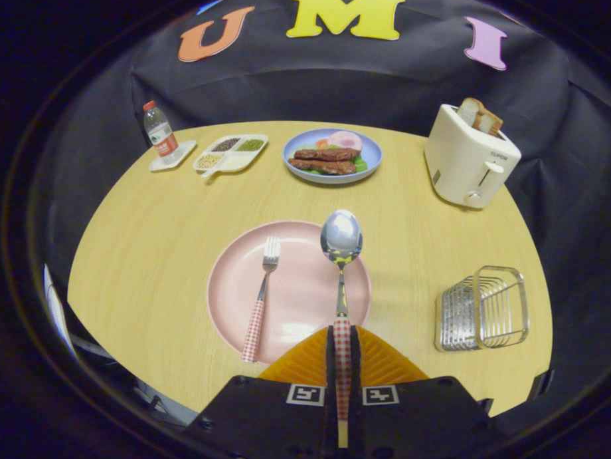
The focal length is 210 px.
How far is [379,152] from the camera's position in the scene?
1.336 feet

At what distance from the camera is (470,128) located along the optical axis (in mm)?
232

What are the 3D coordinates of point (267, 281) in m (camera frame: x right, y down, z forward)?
(-0.050, 0.075, 0.266)

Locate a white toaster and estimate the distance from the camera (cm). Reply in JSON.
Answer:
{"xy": [469, 162], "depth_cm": 25.3}

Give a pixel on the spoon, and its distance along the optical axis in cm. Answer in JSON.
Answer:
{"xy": [342, 245], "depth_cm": 18.8}

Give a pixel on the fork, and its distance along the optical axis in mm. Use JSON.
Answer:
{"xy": [260, 299], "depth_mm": 240}

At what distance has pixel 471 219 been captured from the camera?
31.9 cm

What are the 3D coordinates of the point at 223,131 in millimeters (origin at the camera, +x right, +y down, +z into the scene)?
(-283, -356, 585)

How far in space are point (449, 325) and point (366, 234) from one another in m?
0.190

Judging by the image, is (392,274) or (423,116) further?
(423,116)

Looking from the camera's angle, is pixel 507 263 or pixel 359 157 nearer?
pixel 507 263

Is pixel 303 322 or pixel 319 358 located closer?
pixel 319 358

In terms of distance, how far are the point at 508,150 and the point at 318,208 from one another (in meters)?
0.347

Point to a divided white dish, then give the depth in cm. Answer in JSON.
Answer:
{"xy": [230, 152], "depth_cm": 45.3}

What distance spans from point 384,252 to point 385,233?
0.128ft

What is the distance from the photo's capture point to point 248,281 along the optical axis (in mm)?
267

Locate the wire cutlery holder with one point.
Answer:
(483,307)

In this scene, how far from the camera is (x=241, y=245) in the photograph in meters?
0.286

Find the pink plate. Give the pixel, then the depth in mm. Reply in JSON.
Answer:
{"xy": [298, 305], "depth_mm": 244}

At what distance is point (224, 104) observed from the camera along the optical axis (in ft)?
1.988

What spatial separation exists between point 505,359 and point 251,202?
20.41 inches

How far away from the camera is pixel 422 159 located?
44.1cm

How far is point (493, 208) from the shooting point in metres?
0.335
